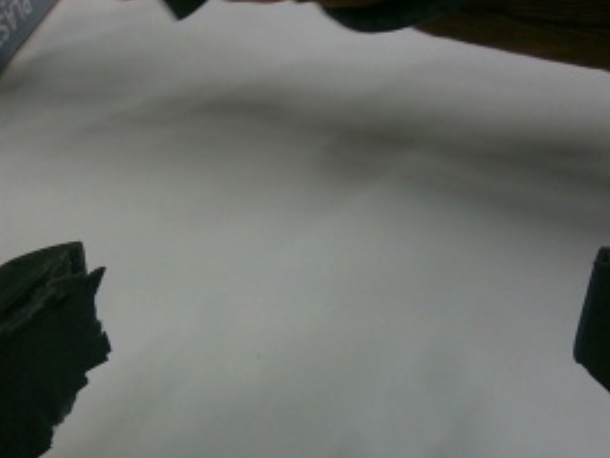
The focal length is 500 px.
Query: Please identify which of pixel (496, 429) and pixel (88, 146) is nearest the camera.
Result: pixel (496, 429)
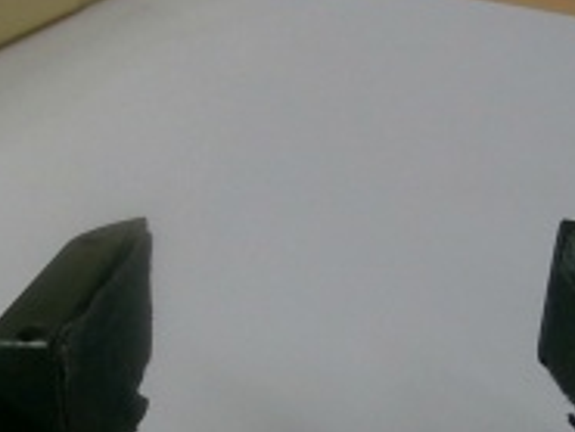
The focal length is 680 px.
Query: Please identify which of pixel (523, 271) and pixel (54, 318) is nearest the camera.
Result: pixel (54, 318)
